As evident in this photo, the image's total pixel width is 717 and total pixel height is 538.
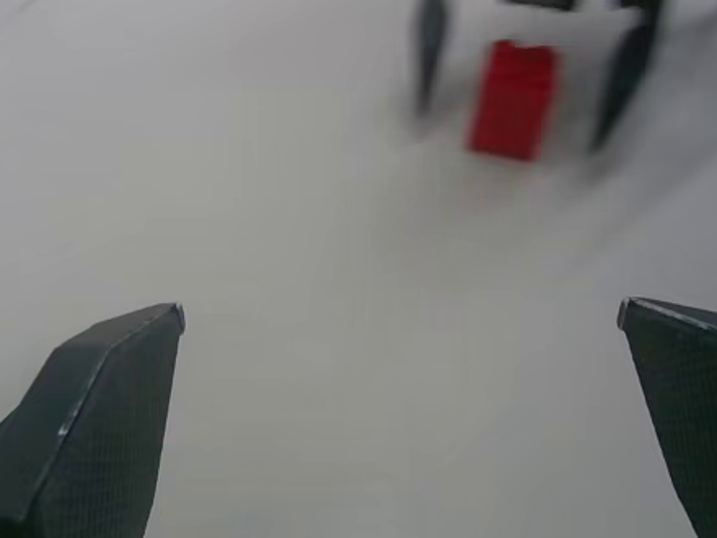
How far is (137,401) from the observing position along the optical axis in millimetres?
79

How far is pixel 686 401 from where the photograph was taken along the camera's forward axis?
8.5cm

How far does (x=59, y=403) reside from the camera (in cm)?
6.5

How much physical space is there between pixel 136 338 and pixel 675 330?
0.237ft

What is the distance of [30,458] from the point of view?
5.9 cm

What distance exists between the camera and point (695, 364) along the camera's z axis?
3.30 inches

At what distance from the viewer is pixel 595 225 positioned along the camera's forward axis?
0.253 m

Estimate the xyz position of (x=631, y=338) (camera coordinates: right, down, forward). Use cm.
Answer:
(4.3, 1.1, 10.3)

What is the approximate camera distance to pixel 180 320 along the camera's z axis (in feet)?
0.330

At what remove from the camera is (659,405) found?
93 mm

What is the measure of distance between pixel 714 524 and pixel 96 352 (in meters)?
0.076

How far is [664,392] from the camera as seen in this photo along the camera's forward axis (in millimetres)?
91

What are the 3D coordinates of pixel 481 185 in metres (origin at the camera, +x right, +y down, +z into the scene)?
(0.050, -0.035, 0.267)

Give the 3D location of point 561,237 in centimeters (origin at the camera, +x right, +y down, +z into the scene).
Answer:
(7.7, -1.2, 24.9)

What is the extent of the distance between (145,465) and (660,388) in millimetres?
72
